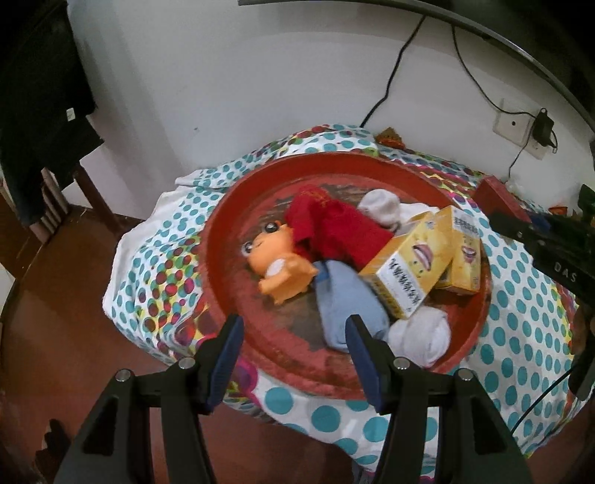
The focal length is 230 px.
Work out how far the spot at (404, 106) is from the spot at (425, 321). (in metres)

Approx. 0.420m

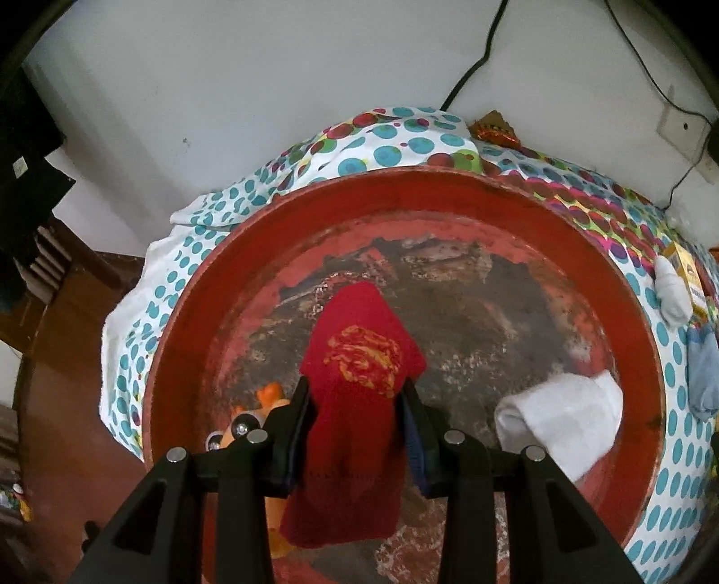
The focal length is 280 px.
Work out how far the spot at (553, 146) is from the spot at (549, 401). (in metres)

Approx. 0.327m

